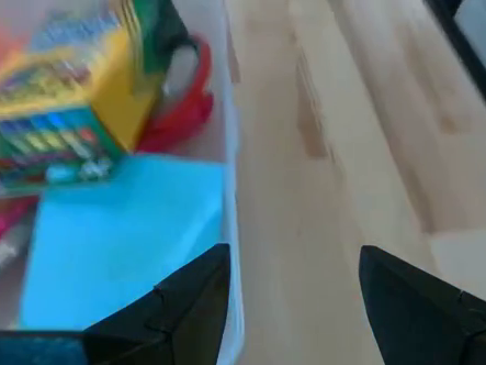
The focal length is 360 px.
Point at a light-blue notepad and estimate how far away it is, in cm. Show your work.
Position in the image: (124, 229)
Endpoints: (25, 277), (222, 194)
Size in pixels = √((222 - 25)² + (277 - 194)²) = 214 px
Actual size ≈ 8.5 cm
Depth = focal length × actual size / size in pixels = 360 × 8.5 / 214 = 14.3 cm
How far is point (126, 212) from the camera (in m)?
0.154
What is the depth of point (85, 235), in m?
0.147
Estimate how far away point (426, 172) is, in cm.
22.7
